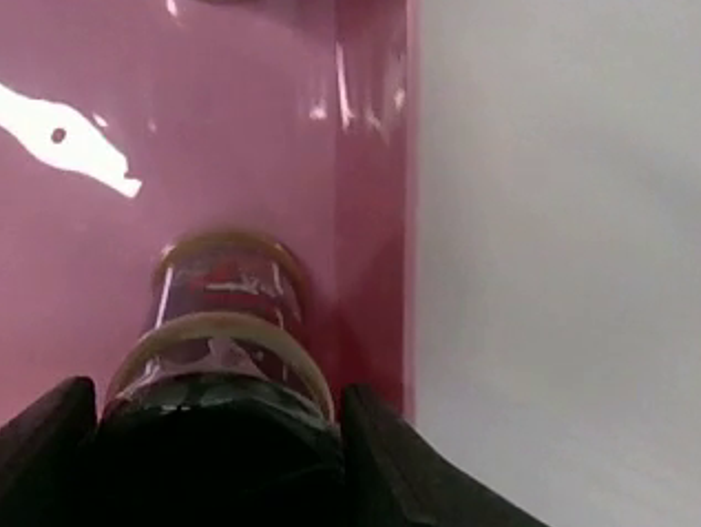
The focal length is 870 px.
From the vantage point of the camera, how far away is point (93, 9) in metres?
0.211

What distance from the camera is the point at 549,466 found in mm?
250

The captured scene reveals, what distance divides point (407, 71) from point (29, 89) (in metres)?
0.105

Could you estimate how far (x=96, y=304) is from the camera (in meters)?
0.219

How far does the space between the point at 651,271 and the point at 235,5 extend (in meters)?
0.133

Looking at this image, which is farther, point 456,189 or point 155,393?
point 456,189

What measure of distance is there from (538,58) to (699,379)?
0.101 metres

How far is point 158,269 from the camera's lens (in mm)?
219

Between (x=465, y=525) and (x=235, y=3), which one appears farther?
(x=235, y=3)

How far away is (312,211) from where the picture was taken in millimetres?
226

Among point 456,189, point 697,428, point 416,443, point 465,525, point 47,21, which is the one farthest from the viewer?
point 697,428

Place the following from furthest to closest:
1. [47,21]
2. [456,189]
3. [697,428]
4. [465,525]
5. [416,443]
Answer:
1. [697,428]
2. [456,189]
3. [47,21]
4. [416,443]
5. [465,525]

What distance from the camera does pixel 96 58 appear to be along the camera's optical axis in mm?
213

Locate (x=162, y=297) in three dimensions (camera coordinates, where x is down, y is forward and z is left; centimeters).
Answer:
(0.8, 20.4, 4.5)

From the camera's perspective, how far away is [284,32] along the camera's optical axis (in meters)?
0.220

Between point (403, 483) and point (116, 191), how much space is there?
0.143 meters

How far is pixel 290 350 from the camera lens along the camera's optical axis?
14.1cm

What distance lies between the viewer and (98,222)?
217 millimetres

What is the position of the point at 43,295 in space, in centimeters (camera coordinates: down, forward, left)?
(0.8, 21.6, 7.9)

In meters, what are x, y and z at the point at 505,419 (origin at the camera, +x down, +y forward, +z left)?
(0.043, 0.246, -0.042)

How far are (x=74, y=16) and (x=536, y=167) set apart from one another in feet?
0.414

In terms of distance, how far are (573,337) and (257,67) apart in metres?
0.113
